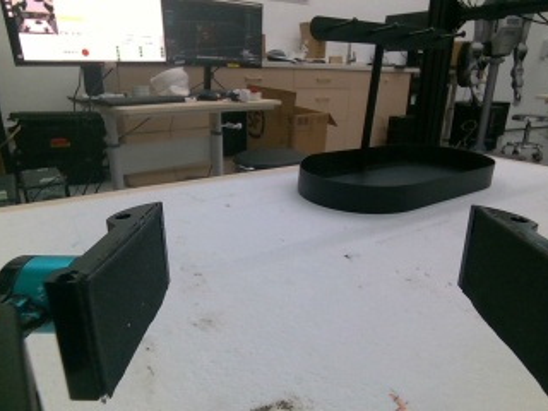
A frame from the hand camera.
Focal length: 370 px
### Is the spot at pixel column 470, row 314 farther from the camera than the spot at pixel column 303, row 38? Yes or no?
No.

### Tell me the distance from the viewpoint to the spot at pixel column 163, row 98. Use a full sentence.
From the viewpoint of this photo, the spot at pixel column 163, row 98 is 136.3 cm away.

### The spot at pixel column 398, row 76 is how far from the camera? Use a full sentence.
The spot at pixel column 398, row 76 appears at a camera distance of 259.5 cm.

